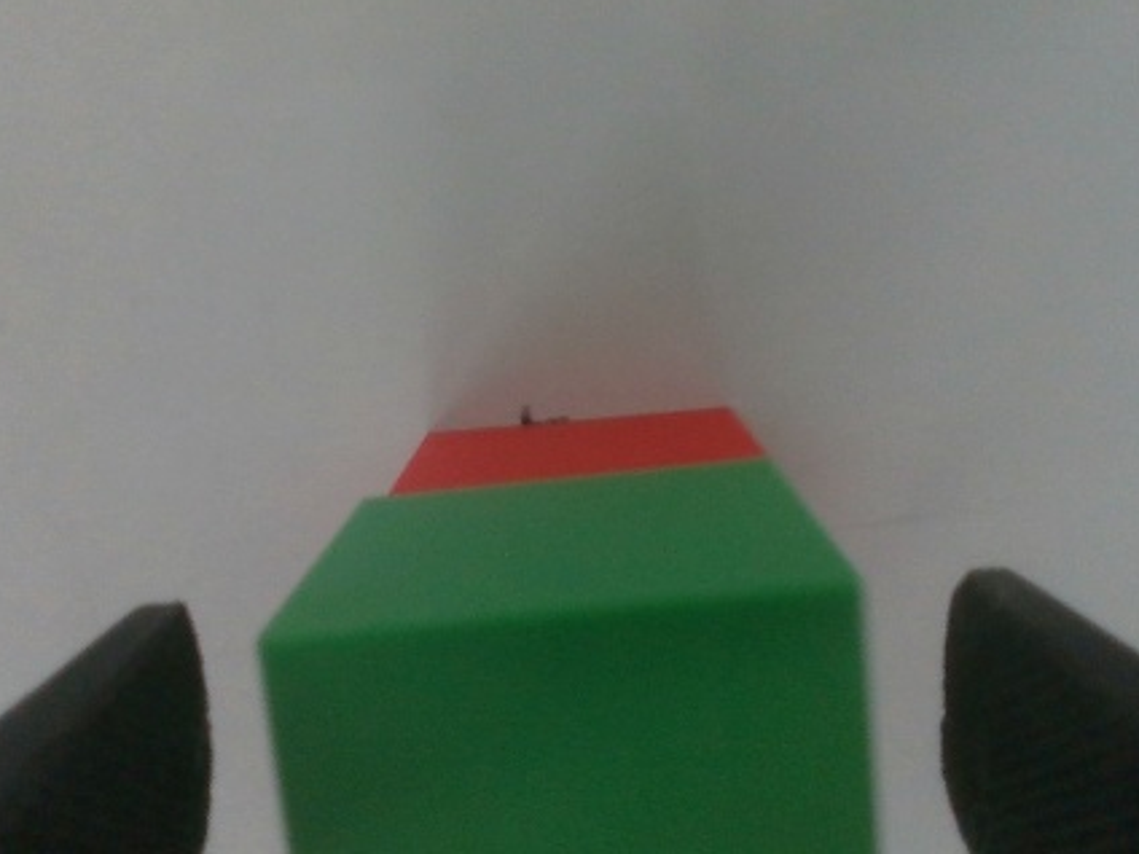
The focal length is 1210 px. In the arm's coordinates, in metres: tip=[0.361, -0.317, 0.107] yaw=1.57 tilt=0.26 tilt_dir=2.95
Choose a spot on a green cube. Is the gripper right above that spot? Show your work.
Green cube: at (576, 667)
Spot straight below the gripper: (588, 686)
Error right in the picture ≈ -0.002 m
Error up in the picture ≈ 0.009 m
Picture right, in the arm's axes = (cos(yaw), sin(yaw)) = (cos(1.57), sin(1.57)) = (0.001, 1.000)
Picture up, in the arm's axes = (-sin(yaw), cos(yaw)) = (-1.000, 0.001)
Move = error right · picture right + error up · picture up = -0.002 · (0.001, 1.000) + 0.009 · (-1.000, 0.001) = (-0.009, -0.002) m
New position = tip + move = (0.361, -0.317) + (-0.009, -0.002) = (0.352, -0.319) m
Length of the move = √((-0.009)² + (-0.002)²) = 0.009 m
Lined up (within 0.02 m)? 0.009 < 0.02, so yes
